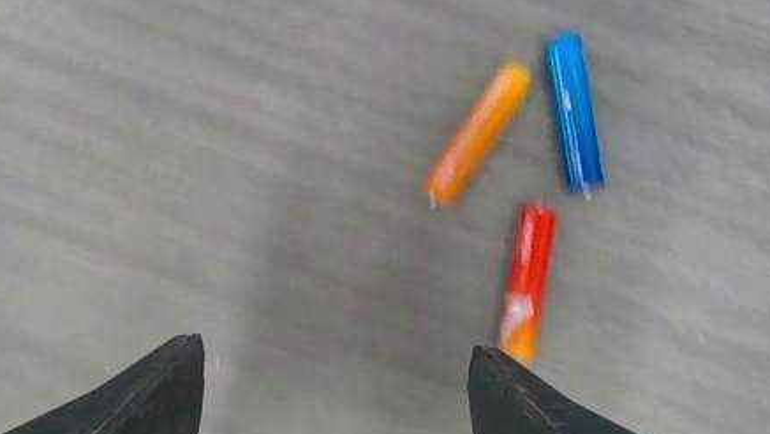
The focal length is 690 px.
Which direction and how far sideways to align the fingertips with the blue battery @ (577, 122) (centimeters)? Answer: right: 6.5 centimeters
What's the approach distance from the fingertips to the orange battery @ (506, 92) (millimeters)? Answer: about 76 millimeters
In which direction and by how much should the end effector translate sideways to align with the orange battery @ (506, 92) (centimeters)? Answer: right: 4.6 centimeters
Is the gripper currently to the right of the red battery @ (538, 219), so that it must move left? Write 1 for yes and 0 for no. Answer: 0
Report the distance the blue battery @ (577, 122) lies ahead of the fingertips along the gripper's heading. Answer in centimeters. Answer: about 6.9 centimeters
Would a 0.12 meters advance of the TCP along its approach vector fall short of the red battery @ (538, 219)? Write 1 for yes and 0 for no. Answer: 0
